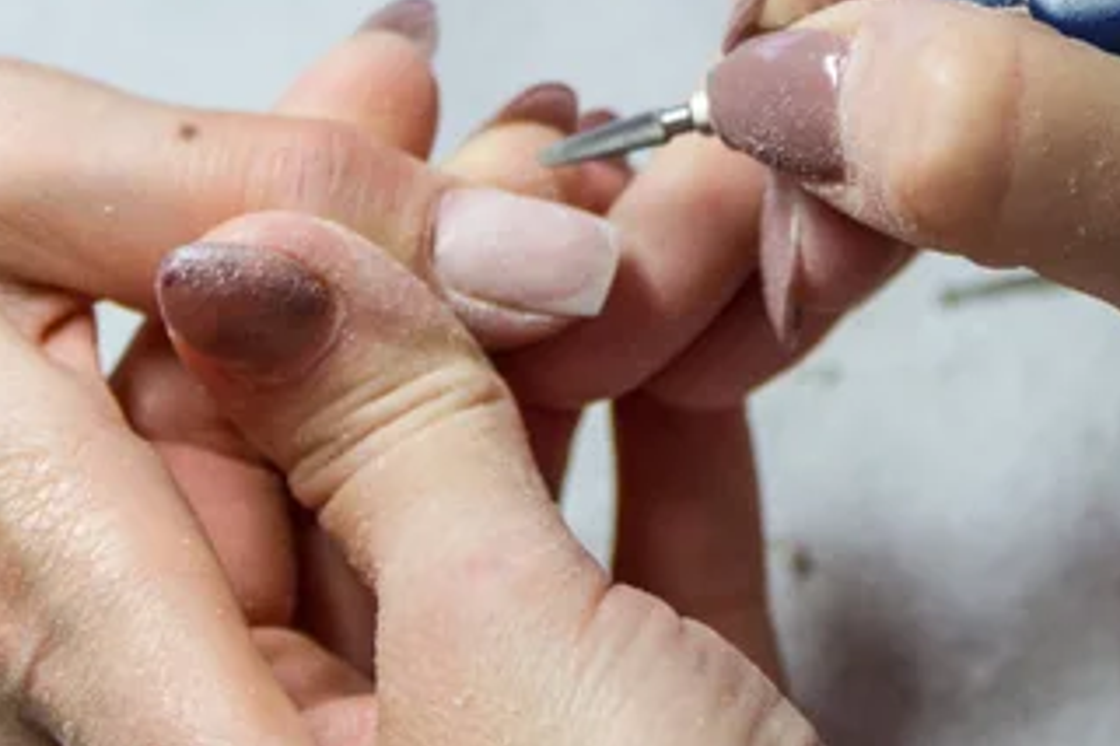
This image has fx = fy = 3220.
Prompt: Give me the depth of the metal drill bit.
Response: 30.2 cm

